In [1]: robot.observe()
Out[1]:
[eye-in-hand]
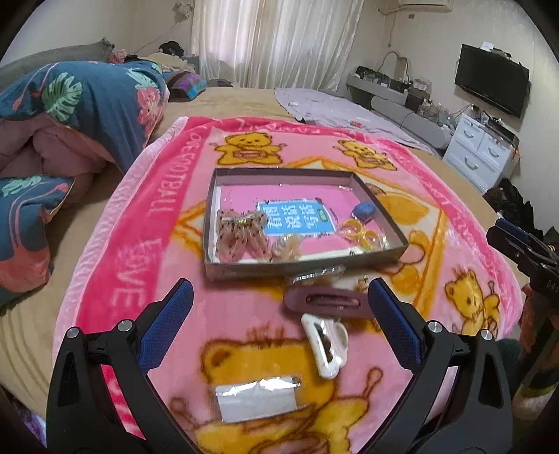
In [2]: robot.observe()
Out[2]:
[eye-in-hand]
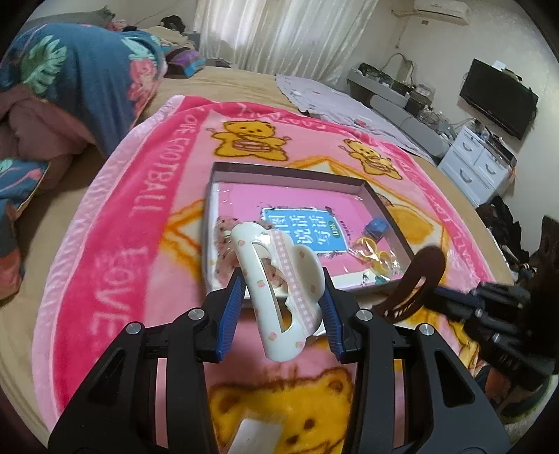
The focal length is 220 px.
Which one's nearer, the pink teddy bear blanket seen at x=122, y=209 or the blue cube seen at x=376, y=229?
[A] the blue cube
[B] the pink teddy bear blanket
[B] the pink teddy bear blanket
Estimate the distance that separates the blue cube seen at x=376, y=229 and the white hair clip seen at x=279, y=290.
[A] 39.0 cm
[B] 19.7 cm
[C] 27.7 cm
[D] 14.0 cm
[C] 27.7 cm
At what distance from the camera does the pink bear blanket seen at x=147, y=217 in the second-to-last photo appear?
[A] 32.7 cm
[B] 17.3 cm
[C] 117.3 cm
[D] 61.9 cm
[A] 32.7 cm
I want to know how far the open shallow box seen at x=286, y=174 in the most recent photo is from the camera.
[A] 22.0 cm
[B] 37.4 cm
[B] 37.4 cm
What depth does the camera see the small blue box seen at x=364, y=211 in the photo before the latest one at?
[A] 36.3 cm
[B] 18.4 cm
[A] 36.3 cm
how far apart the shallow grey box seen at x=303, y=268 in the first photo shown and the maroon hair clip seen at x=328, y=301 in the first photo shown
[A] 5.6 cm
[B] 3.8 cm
[A] 5.6 cm
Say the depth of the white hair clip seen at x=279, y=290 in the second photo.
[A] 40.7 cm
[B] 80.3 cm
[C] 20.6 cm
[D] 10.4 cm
[D] 10.4 cm
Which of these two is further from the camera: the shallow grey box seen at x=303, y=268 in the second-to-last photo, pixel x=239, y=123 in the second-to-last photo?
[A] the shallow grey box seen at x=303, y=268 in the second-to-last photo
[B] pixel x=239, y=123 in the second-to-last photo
[B] pixel x=239, y=123 in the second-to-last photo
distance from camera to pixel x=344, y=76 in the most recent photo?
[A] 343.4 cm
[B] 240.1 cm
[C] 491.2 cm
[B] 240.1 cm
